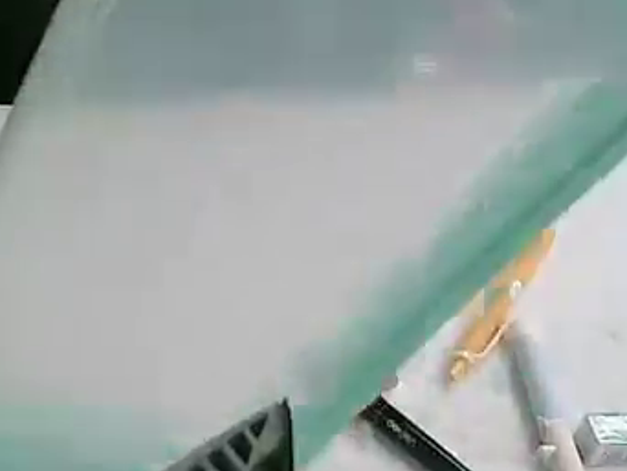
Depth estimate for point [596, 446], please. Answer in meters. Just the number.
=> 0.336
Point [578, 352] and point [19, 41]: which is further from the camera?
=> point [19, 41]
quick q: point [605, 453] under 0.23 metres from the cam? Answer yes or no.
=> No
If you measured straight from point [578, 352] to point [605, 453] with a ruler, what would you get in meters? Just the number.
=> 0.067
